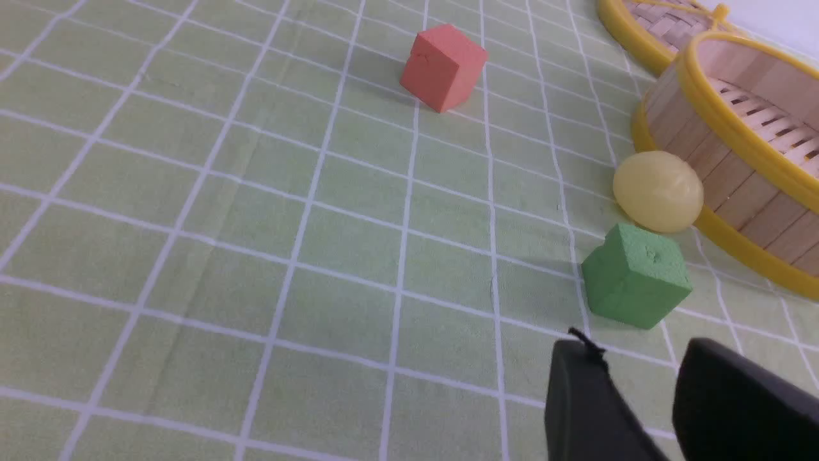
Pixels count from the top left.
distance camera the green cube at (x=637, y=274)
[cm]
26.3cm
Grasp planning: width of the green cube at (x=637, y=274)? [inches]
2.0in
